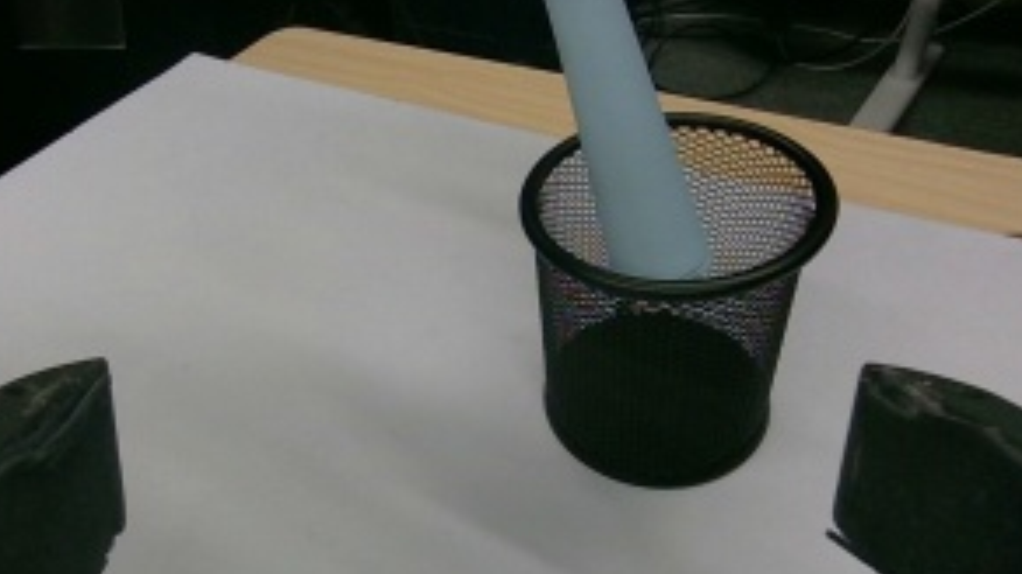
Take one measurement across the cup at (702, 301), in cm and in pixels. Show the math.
Real size ≈ 7.3 cm
Endpoints: (540, 301), (792, 301)
Size in the image = 792 - 540 = 252 px
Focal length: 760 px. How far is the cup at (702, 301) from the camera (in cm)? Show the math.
Depth = focal length · real size / size in the image = 760 · 7.3 / 252 = 22.0 cm
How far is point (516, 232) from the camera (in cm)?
37.9
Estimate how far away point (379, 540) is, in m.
0.27
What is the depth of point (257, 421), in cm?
32.3
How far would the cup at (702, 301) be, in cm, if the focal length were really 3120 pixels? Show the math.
Depth = focal length · real size / size in the image = 3120 · 7.3 / 252 = 90.4 cm
